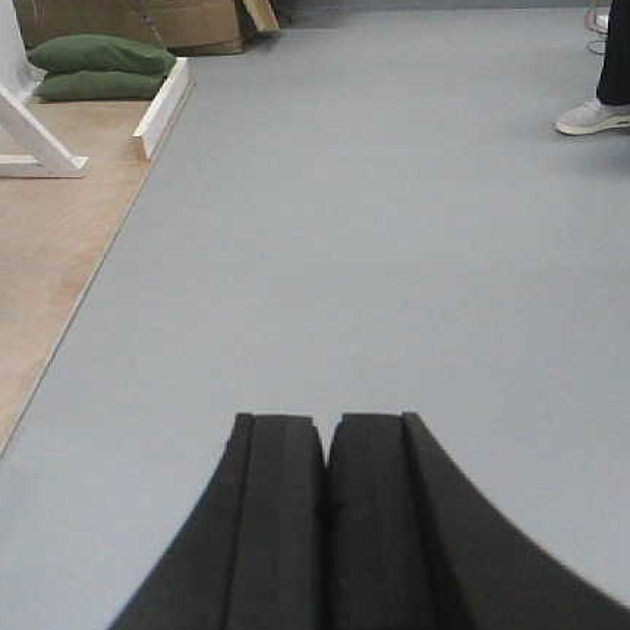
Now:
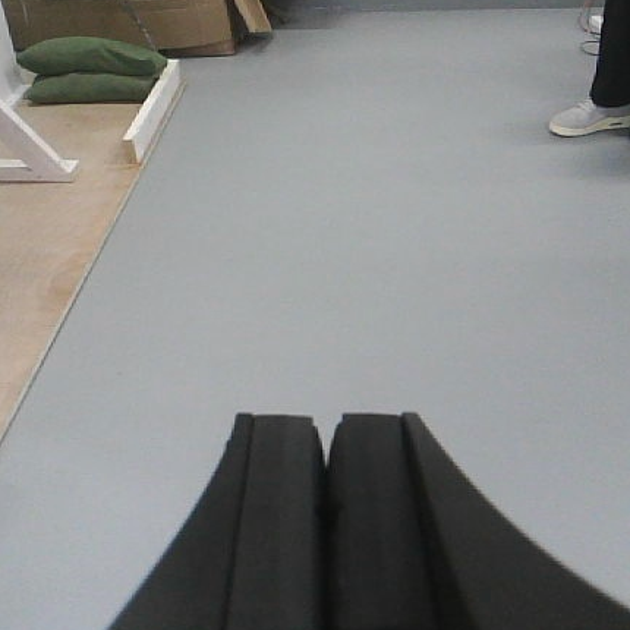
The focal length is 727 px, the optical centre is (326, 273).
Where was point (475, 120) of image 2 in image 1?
[482, 119]
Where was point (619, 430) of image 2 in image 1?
[623, 423]
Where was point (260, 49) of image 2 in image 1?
[267, 47]
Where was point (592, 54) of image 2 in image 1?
[599, 54]
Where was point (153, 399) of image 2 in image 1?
[162, 390]
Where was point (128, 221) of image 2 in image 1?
[137, 217]
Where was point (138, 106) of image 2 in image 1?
[147, 103]
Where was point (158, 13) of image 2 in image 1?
[168, 12]
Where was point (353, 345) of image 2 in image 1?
[360, 339]
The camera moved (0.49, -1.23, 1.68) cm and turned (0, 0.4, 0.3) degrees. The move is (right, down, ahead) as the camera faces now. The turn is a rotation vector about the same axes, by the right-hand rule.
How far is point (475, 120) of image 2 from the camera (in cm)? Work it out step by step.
Same point in image 1: (482, 119)
Lens distortion: small
Corrected for the turn = (482, 119) rotated by (0, -0.4, -0.3) degrees = (476, 118)
Shift in y = 118 - 120 = -2 px, too small to triangulate
Depth ≈ 237.6 cm
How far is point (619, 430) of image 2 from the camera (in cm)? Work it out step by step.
Same point in image 1: (623, 423)
Lens distortion: small
Corrected for the turn = (623, 423) rotated by (0, -0.4, -0.3) degrees = (618, 421)
Shift in y = 421 - 430 = -9 px, too small to triangulate
Depth ≈ 129.8 cm
